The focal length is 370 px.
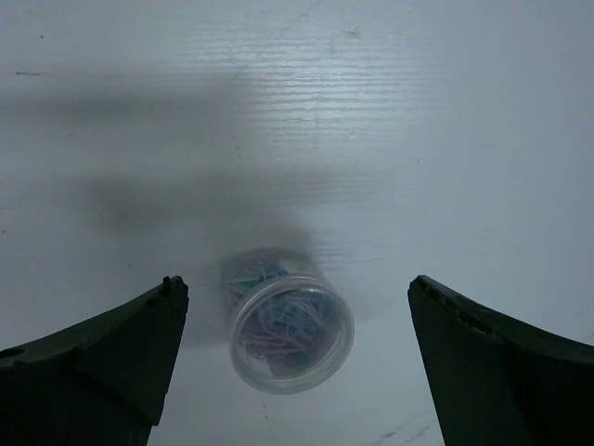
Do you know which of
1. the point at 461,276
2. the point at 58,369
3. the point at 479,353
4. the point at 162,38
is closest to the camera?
the point at 58,369

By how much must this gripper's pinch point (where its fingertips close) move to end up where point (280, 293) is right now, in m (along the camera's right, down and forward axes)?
(-0.008, 0.008, 0.023)

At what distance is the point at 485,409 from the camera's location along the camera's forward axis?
0.286ft

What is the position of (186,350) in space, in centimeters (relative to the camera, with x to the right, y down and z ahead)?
(-6.8, 7.4, 21.4)

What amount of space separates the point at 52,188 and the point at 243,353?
0.122 metres

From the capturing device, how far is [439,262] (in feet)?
0.752

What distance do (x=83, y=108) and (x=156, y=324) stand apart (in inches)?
4.44

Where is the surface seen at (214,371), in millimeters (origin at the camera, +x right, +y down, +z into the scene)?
(-53, 89, 222)

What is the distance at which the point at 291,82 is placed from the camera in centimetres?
18.0

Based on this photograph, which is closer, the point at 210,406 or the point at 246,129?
the point at 246,129

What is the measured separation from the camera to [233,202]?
19.3 cm

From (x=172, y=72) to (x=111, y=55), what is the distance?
26mm

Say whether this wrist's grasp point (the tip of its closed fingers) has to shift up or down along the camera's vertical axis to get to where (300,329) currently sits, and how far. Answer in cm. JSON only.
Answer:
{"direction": "down", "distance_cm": 2.7}

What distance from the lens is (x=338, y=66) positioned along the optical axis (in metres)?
0.181

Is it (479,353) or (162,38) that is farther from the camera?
(162,38)

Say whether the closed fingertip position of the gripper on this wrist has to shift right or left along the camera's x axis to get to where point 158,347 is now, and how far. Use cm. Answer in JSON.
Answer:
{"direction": "left", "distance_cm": 4.4}

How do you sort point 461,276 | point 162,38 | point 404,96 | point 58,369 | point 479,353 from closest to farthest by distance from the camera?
point 58,369, point 479,353, point 162,38, point 404,96, point 461,276

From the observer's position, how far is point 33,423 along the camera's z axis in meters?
0.063

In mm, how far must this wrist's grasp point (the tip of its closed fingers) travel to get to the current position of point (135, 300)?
61

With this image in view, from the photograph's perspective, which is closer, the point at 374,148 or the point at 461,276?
the point at 374,148

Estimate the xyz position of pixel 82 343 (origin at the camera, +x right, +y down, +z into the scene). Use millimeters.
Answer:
(-49, 26, 80)

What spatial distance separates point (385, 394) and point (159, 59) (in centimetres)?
24.7

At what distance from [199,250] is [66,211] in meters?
0.067

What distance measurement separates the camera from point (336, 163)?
0.646ft

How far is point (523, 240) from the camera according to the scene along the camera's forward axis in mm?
236

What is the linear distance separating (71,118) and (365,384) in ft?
0.760

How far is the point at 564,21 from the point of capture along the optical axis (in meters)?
0.196
